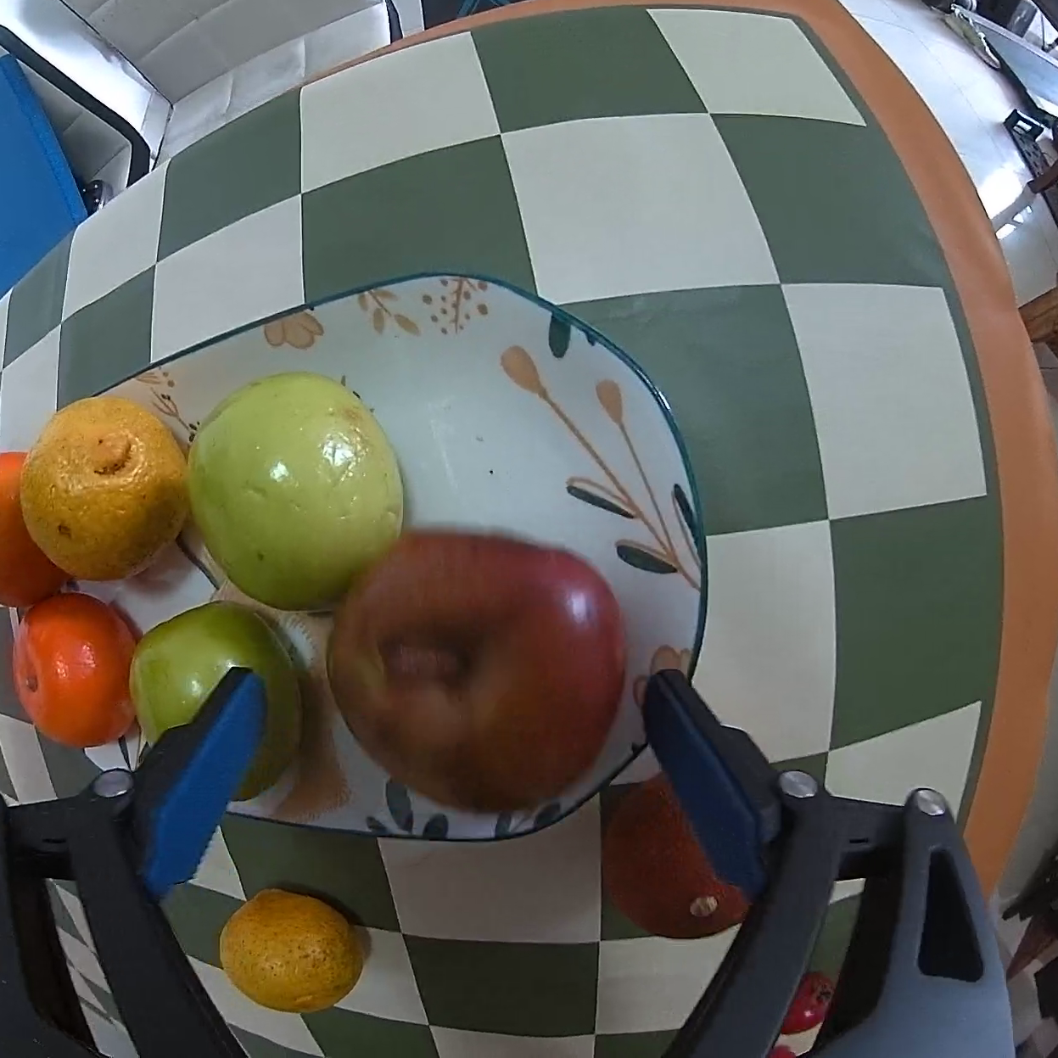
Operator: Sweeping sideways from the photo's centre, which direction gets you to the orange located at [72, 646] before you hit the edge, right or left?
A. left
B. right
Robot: A.
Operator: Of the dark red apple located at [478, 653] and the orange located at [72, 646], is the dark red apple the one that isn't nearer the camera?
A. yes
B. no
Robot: B.
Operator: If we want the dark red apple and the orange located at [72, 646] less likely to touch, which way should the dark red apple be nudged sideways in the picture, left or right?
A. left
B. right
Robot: B.
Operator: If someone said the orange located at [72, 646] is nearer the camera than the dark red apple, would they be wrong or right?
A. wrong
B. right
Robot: A.
